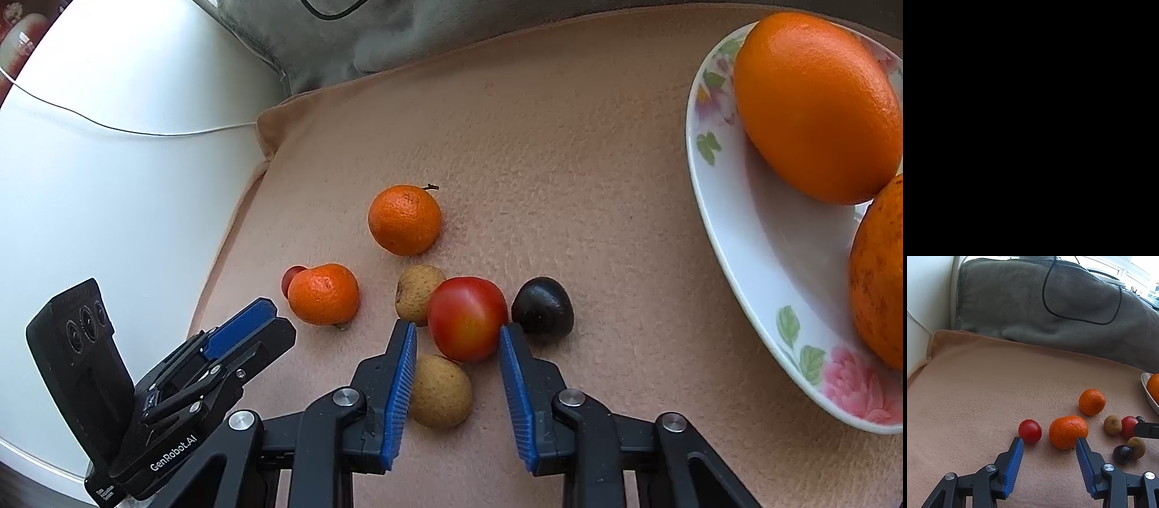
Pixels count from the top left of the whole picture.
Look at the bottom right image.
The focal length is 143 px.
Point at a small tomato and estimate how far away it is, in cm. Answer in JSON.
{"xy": [1030, 431], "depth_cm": 13.6}
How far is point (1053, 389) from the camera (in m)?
0.21
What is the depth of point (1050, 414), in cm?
17.8
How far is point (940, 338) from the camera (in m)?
0.20
